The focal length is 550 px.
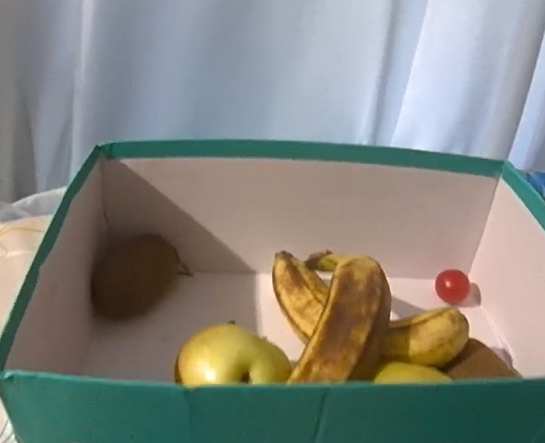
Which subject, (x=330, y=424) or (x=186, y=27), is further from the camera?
(x=186, y=27)

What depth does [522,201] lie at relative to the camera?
1.139 ft

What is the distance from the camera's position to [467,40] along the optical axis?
1.811 ft

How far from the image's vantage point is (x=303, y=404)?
0.19 meters

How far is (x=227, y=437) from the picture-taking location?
20.1 centimetres

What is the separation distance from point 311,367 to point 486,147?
1.540ft

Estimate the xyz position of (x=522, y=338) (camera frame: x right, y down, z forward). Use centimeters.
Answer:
(16.8, 7.3, 33.8)

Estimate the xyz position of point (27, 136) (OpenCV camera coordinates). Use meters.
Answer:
(-0.247, -0.094, 0.525)

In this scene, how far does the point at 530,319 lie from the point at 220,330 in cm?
20.2

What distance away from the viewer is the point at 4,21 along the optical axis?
44.6 cm

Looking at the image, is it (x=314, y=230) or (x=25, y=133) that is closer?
(x=314, y=230)

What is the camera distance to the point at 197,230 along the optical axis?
1.296 feet

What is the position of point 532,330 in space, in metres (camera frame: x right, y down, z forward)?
(0.169, 0.065, 0.327)

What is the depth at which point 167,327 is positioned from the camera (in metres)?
0.36

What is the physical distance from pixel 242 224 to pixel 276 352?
13.2cm

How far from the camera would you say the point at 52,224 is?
0.27 m

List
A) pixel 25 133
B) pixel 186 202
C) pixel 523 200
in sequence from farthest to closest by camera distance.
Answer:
1. pixel 25 133
2. pixel 186 202
3. pixel 523 200

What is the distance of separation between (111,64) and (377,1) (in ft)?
0.87

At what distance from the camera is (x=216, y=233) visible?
1.305ft

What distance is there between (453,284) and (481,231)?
48 millimetres

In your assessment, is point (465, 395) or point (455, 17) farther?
point (455, 17)

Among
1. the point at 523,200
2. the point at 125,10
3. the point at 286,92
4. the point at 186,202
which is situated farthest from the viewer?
the point at 286,92

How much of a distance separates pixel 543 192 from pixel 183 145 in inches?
16.08
